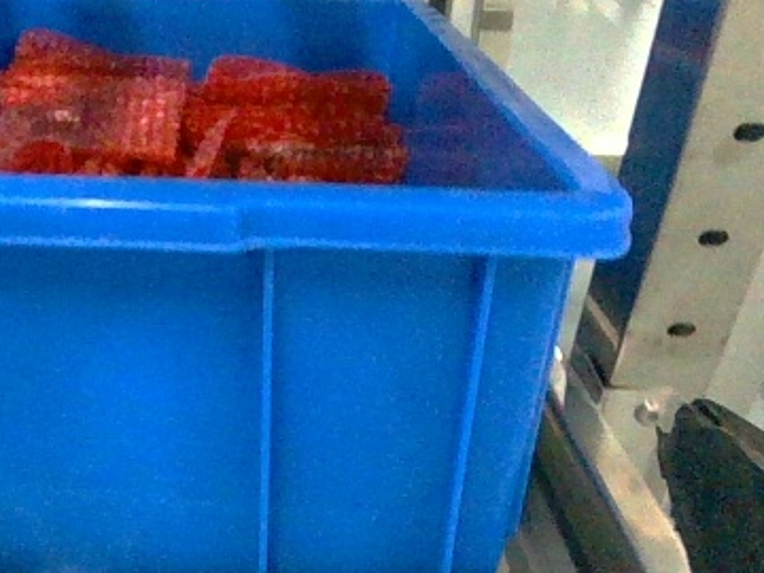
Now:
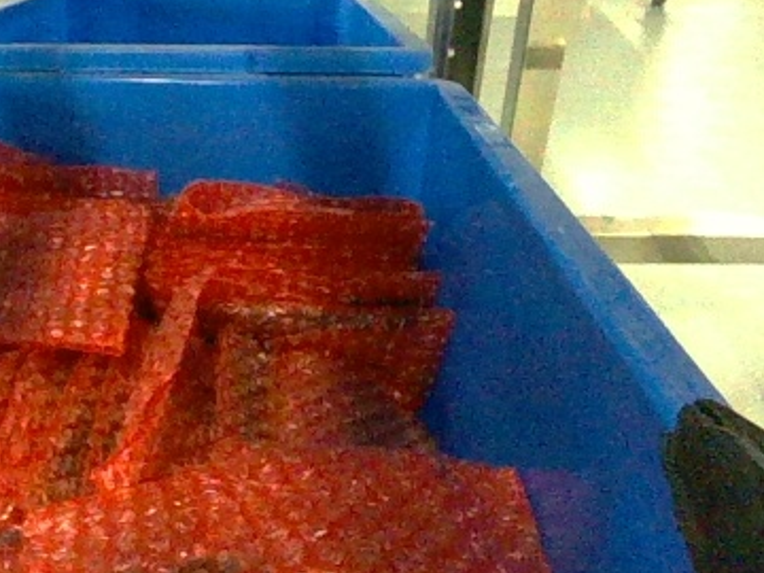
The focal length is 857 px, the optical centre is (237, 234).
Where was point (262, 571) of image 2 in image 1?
hidden
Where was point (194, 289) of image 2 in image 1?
[221, 128]
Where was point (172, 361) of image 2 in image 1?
[209, 160]
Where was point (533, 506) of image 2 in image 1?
hidden
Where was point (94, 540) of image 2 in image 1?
hidden
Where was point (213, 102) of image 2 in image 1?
[232, 12]
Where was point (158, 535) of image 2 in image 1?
hidden
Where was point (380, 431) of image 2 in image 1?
hidden
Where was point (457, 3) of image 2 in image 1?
out of view
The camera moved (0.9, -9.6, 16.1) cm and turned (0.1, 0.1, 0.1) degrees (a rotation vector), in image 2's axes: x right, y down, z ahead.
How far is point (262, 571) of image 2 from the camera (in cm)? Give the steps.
Same point in image 1: hidden, so can't triangulate
Depth: about 23.3 cm
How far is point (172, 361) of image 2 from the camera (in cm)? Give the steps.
Same point in image 1: (209, 160)
Lens distortion: small
Without the rotation = (209, 160) rotated by (-0.1, -0.1, -0.1) degrees = (207, 162)
Parallax in y = 162 - 361 = -199 px
Pixels from centre = 162 - 234 = -72 px
Depth = (focal length * move down - pixels from centre * move ahead) / parallax = (857 * (-9.6) - (-72) * 16.1) / (-199) = (-8227.2 - (-1159.2)) / (-199) = -7068 / (-199) = 35.5 cm
